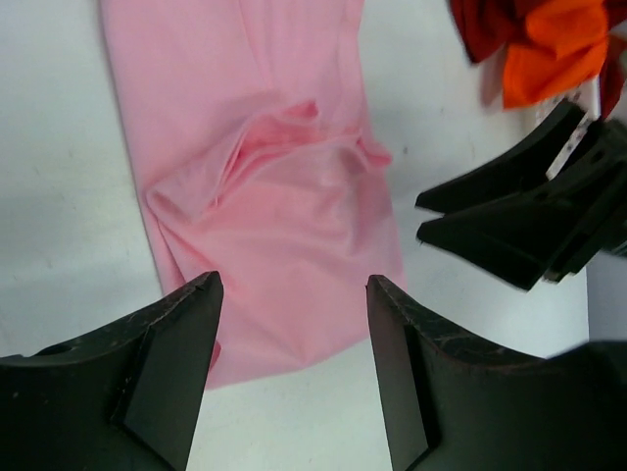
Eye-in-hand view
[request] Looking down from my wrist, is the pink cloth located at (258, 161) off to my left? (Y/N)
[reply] Y.
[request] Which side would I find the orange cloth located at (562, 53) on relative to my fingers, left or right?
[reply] Right.
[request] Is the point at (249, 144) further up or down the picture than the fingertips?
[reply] Up.
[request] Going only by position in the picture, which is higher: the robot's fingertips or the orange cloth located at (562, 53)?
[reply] The orange cloth located at (562, 53).
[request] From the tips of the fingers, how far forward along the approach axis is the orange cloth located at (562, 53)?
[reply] About 32.5 centimeters.
